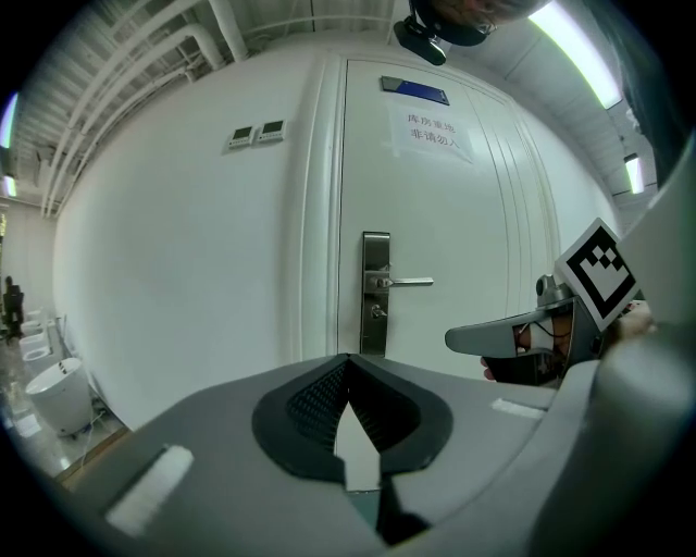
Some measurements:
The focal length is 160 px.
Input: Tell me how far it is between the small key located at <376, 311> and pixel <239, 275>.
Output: 373 millimetres.
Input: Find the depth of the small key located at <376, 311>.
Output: 406 millimetres.
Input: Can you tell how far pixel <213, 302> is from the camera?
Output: 390 millimetres.
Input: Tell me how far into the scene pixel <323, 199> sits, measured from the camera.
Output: 393 millimetres.
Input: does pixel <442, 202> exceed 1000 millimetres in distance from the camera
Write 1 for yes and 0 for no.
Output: 0
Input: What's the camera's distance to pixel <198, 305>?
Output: 388 millimetres.
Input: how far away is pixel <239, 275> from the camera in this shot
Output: 392 millimetres.
